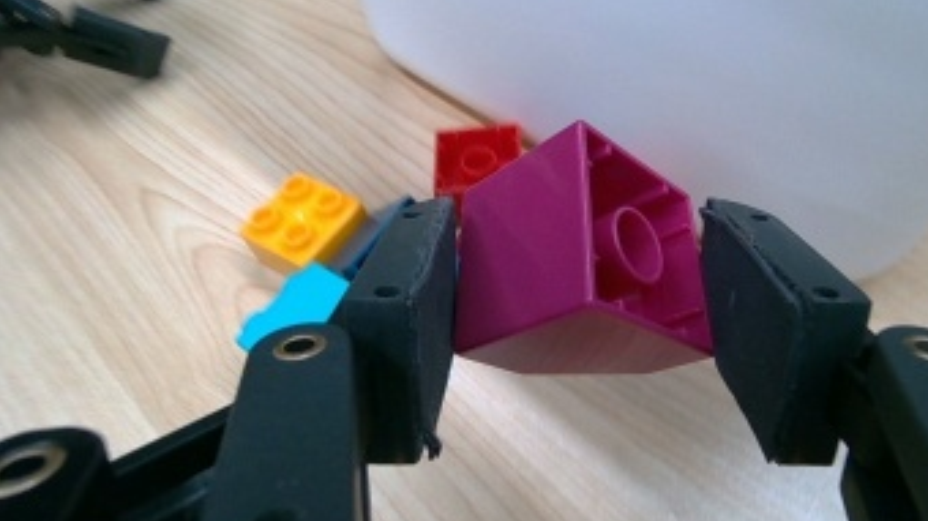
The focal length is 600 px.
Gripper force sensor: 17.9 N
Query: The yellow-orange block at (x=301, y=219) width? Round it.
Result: About 0.03 m.
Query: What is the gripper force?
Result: 17.9 N
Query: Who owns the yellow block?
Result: Can't tell from the photo
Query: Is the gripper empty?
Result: No, it's holding something
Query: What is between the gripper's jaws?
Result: A magenta block
